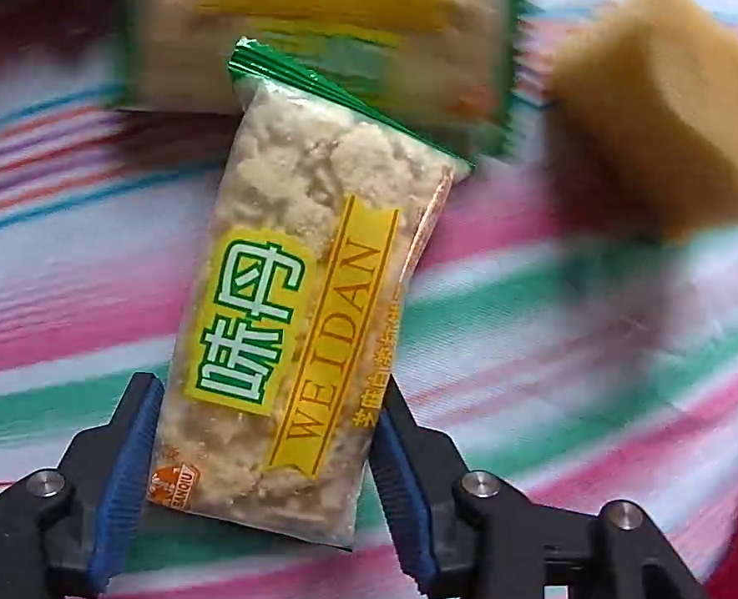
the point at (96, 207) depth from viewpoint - 115 millimeters
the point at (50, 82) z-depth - 110 millimeters
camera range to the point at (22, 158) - 109 millimeters
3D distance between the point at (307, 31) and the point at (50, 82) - 72 millimeters
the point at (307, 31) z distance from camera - 105 millimeters
